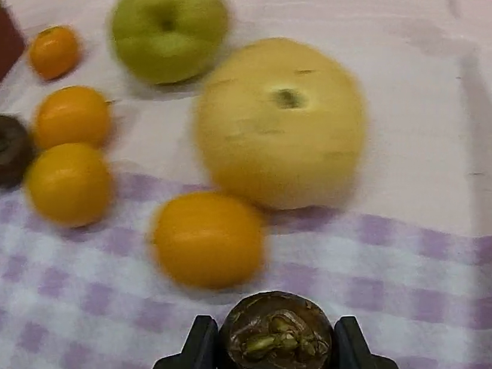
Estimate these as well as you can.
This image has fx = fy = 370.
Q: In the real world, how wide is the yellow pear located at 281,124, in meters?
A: approx. 0.060 m
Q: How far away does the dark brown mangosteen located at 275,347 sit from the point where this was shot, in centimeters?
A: approx. 10.4 cm
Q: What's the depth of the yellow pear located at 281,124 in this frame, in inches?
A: approx. 4.4 in
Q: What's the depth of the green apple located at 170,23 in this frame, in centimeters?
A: approx. 15.1 cm
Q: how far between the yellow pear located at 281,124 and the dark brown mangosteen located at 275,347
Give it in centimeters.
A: approx. 6.8 cm
